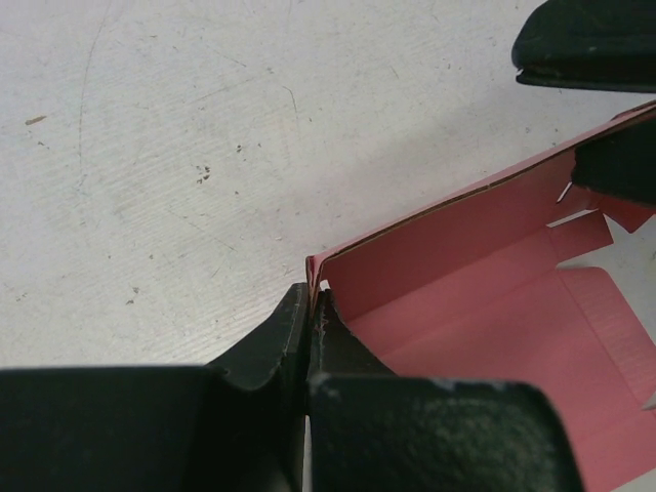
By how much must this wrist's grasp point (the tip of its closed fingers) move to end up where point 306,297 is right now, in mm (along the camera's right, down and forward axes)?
(-1, -2, -20)

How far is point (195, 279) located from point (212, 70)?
0.445 ft

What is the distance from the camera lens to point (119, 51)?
258mm

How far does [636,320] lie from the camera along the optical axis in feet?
0.717

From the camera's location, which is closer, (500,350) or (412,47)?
(500,350)

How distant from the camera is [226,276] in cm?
22.0

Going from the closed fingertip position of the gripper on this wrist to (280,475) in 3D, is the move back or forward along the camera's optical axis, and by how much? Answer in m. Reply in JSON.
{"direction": "back", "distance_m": 0.077}

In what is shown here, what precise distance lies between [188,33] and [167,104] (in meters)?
0.055

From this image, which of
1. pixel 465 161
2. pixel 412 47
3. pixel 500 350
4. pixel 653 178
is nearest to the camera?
pixel 653 178

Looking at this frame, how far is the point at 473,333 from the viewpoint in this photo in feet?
0.715

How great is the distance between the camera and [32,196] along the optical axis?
0.231 metres

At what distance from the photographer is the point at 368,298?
0.698 ft

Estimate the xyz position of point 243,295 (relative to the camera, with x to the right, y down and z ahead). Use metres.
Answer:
(-0.044, 0.024, 0.217)

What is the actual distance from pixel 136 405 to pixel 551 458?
0.032 m

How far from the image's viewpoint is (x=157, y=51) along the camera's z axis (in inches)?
10.19

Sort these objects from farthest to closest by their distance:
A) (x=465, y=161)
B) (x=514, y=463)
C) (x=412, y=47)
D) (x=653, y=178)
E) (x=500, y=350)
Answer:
(x=412, y=47) > (x=465, y=161) > (x=500, y=350) > (x=653, y=178) > (x=514, y=463)

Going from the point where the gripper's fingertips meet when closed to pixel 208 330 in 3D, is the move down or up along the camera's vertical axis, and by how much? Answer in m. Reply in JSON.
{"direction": "down", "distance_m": 0.025}

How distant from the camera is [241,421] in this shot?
0.155 feet

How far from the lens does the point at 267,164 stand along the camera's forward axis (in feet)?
0.782

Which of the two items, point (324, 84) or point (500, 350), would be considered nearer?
point (500, 350)

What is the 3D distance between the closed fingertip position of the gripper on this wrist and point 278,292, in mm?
72

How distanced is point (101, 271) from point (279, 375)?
0.188m

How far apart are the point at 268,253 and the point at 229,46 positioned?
0.143 meters

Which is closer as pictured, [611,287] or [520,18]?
[611,287]

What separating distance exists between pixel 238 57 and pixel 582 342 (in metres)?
0.266

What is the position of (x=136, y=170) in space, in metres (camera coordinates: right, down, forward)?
(-0.111, -0.047, 0.236)

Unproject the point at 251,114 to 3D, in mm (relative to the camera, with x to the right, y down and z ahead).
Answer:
(-46, -84, 247)
